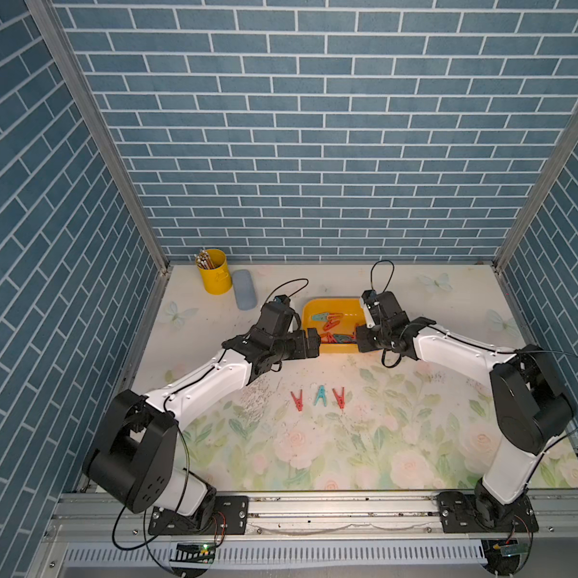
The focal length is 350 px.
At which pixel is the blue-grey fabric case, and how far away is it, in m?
(244, 292), 1.120 m
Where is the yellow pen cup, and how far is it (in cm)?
(217, 280), 107.7 cm
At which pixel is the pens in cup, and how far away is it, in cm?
(203, 260), 100.0 cm
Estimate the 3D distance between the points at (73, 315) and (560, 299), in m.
1.24
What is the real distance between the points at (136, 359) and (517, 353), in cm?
96.5
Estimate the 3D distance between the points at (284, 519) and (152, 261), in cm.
90.6
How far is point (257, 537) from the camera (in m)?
0.73
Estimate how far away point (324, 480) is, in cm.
80.2
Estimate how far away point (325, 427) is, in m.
0.88
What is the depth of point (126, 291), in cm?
104.7
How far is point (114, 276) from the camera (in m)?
0.98
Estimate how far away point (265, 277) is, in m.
1.20
